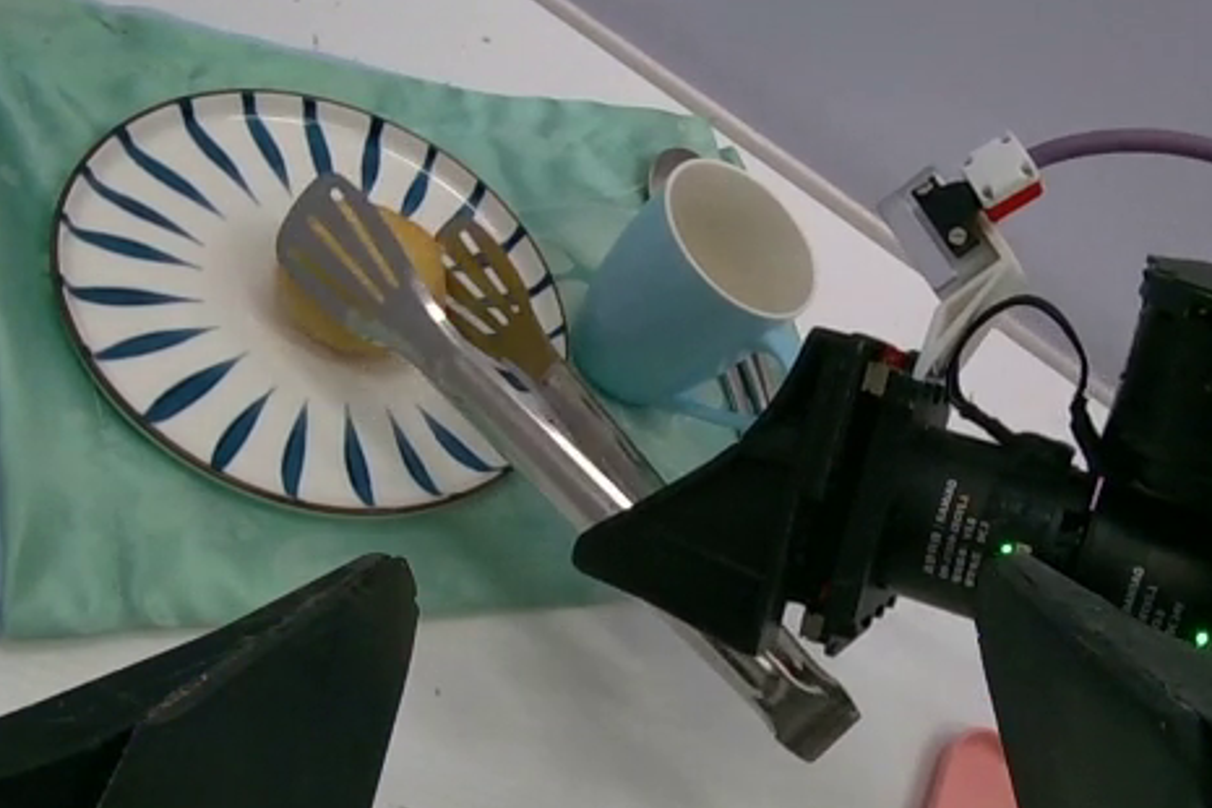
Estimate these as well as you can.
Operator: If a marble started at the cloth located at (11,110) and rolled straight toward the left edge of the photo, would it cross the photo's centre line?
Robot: No.
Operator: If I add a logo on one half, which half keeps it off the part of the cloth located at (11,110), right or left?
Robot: Right.
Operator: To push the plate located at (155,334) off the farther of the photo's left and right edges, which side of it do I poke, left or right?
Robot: Left.
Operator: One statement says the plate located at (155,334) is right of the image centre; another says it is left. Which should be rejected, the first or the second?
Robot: The first.
